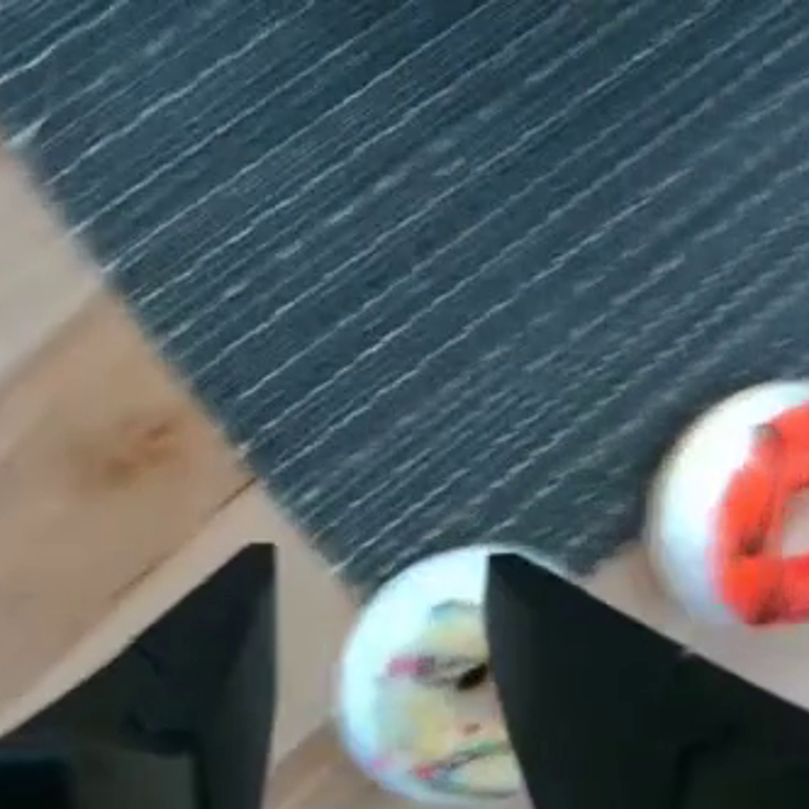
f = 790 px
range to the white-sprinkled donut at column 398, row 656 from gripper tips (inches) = 1.7
